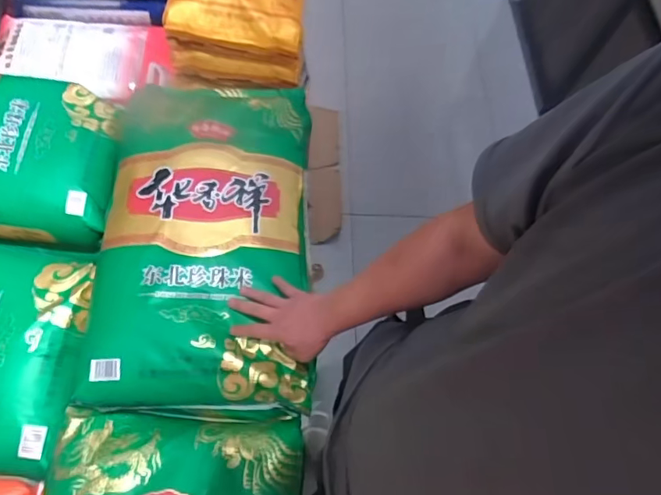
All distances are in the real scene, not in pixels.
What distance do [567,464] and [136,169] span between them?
813 mm

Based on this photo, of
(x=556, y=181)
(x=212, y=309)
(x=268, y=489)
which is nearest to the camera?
(x=556, y=181)

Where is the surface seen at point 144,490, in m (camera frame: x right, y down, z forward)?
(-0.261, 0.342, 0.659)

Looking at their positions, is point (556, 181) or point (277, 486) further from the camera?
point (277, 486)

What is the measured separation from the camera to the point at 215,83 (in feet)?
3.539

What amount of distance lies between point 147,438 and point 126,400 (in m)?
0.072

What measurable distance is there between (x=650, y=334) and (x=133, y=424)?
70.7cm

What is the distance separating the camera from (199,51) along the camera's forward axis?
101.1 centimetres

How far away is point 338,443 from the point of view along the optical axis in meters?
0.574

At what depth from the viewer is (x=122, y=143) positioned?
0.996m

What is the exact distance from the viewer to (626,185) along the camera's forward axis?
0.268m

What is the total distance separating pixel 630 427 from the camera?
22.6cm

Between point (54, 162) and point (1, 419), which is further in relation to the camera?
point (54, 162)

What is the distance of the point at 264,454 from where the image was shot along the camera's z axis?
2.352ft

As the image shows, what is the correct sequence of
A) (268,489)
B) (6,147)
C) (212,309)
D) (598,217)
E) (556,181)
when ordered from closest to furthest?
(598,217)
(556,181)
(268,489)
(212,309)
(6,147)

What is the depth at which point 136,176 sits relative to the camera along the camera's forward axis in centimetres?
85.7

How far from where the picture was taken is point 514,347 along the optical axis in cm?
30.1

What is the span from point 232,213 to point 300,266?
0.492 ft

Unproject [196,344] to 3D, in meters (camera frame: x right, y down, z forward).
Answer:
(-0.210, 0.151, 0.738)

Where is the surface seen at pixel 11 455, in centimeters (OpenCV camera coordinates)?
(-48.2, 31.5, 69.6)

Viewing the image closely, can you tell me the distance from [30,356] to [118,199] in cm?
29.1

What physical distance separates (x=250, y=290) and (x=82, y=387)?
11.71 inches

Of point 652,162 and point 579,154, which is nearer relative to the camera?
point 652,162
